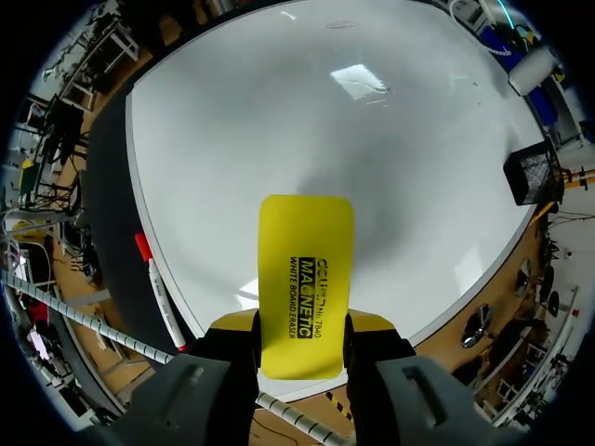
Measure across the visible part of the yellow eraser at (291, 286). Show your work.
Real size ~ 4.3 cm
Opposite edges: (258, 286), (348, 288)
Apparent size = sqrt((348 - 258)**2 + (288 - 286)**2) = 90 px
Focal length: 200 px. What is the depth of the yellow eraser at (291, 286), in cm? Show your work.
Distance = focal length * real size / apparent size = 200 * 4.3 / 90 = 9.6 cm
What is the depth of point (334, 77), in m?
0.179
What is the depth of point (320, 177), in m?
0.178
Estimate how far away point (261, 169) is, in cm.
18.0
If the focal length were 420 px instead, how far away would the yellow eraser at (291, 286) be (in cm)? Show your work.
Distance = focal length * real size / apparent size = 420 * 4.3 / 90 = 20.1 cm
